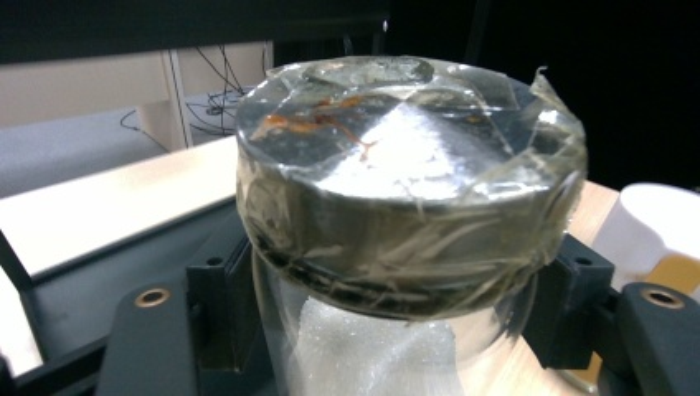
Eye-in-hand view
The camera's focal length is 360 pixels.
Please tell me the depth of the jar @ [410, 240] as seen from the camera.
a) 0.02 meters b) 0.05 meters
b

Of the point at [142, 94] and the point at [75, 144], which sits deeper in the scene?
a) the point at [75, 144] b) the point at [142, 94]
a

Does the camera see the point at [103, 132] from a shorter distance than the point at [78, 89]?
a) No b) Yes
a

